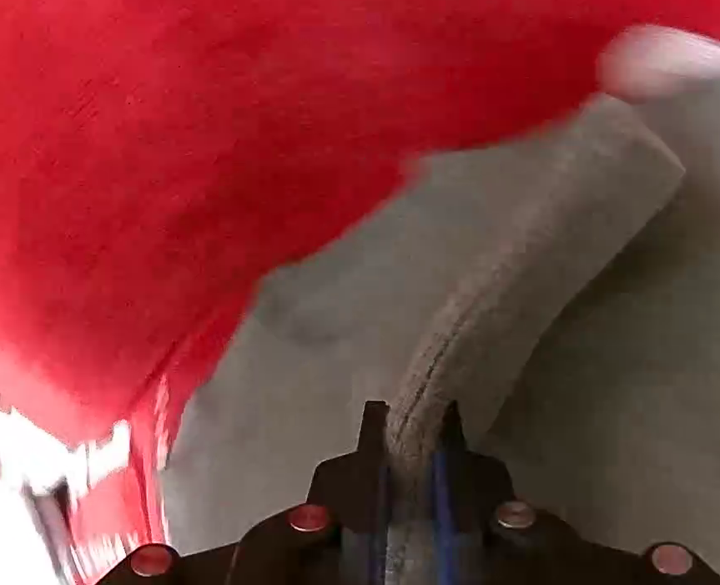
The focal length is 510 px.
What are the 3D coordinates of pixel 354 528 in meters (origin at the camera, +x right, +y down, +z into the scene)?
(-0.002, 0.038, 0.078)

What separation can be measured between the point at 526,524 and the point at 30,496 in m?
0.874

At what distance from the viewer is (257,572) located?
6.5 centimetres

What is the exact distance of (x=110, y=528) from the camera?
1.686ft

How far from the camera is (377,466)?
0.093 m

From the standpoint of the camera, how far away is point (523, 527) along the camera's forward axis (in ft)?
0.239

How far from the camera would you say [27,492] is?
665mm

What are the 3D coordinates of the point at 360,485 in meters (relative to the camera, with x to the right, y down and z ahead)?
(0.000, 0.035, 0.089)

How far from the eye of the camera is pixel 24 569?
25.32 inches

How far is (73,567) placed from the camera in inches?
25.01

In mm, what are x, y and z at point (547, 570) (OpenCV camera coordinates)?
(27, 41, 64)

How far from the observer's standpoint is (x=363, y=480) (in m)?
0.091

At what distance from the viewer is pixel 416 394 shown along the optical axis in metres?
0.105
